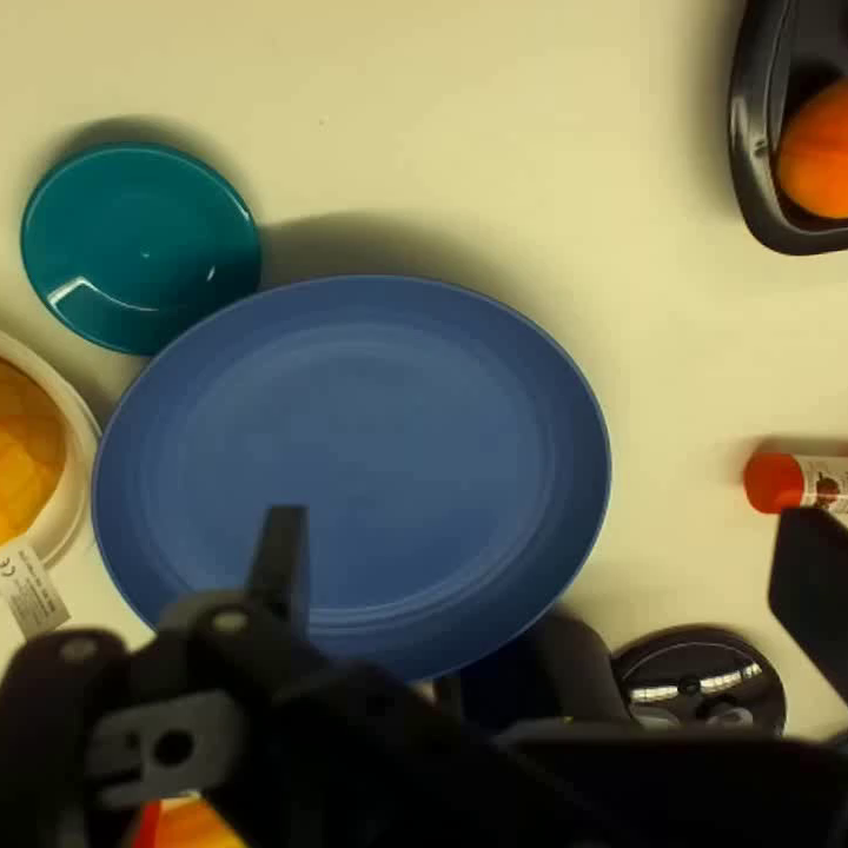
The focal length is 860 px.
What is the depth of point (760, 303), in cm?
42.3
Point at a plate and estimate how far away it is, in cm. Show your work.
Location: (369, 398)
Edge pixels: (114, 414), (601, 519)
Size in pixels = sqrt((601 - 114)^2 + (519 - 414)^2) = 498 px
Actual size: about 24.4 cm
Distance = focal length * actual size / size in pixels = 860 * 24.4 / 498 = 42.1 cm
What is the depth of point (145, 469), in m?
0.41
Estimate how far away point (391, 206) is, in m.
0.38
